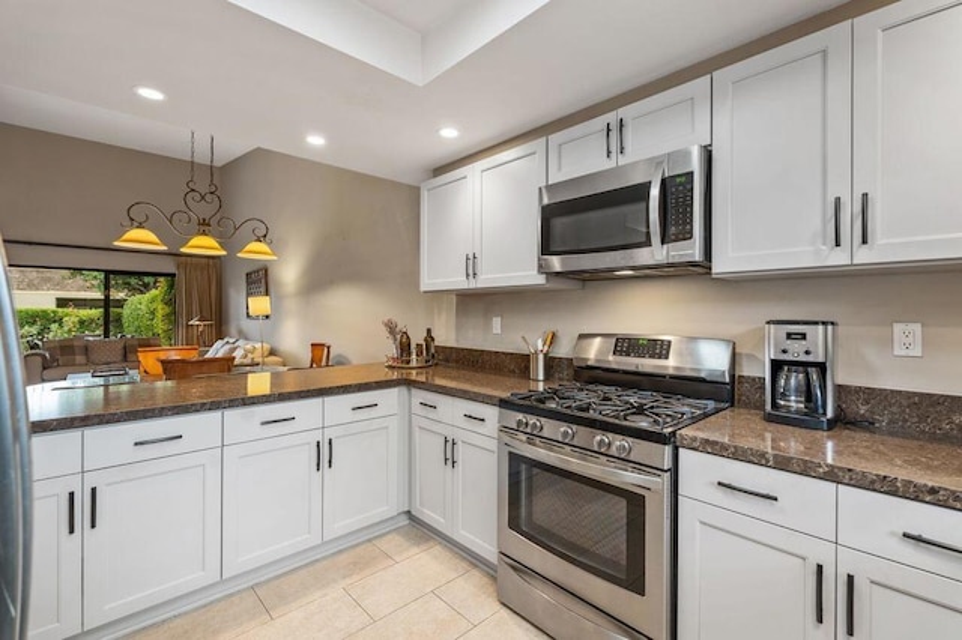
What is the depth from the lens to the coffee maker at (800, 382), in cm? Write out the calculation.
Opposite edges: (800, 319), (800, 427)
Real size across the view ~ 38.5 cm
Size in pixels = 427 - 319 = 108 px
Focal length ~ 460 px
Distance = focal length * real size / size in pixels = 460 * 38.5 / 108 = 164.0 cm
